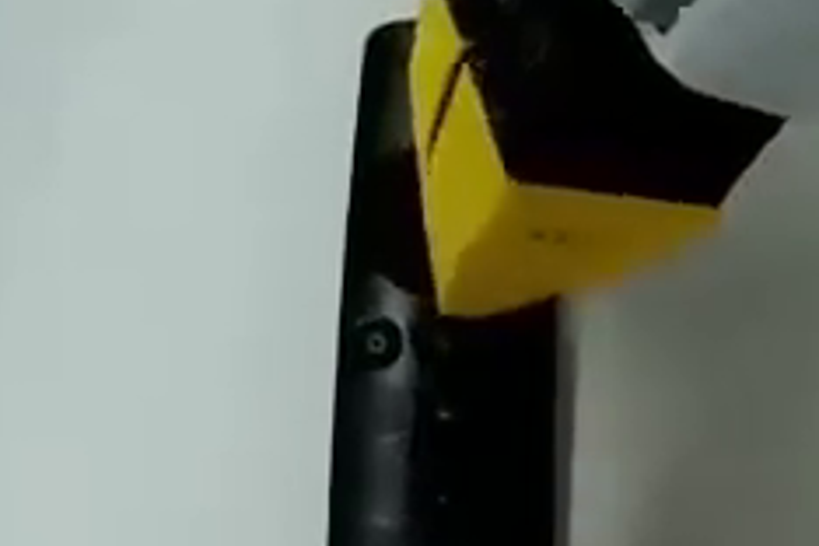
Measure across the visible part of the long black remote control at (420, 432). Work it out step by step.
Physical span: about 3.8 cm
Endpoints: (335, 429), (555, 438)
Span in the image = sqrt((555 - 335)^2 + (438 - 429)^2) = 220 px
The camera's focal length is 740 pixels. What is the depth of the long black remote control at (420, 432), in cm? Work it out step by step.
Depth = focal length * physical span / span in the image = 740 * 3.8 / 220 = 12.8 cm
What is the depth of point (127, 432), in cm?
13.5
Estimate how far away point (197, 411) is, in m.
0.137
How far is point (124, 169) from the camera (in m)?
0.146
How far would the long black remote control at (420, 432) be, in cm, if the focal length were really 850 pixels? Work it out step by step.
Depth = focal length * physical span / span in the image = 850 * 3.8 / 220 = 14.7 cm
